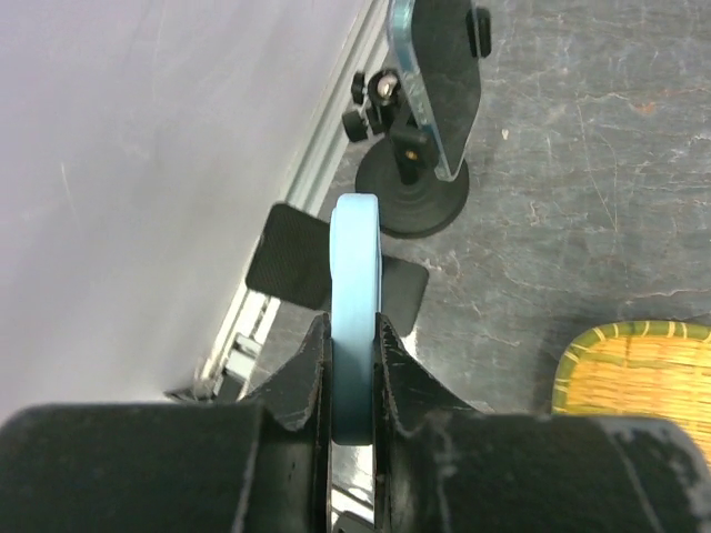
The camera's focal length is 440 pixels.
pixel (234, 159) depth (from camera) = 16.8 inches
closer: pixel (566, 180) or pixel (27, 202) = pixel (27, 202)
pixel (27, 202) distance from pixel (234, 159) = 7.7 inches
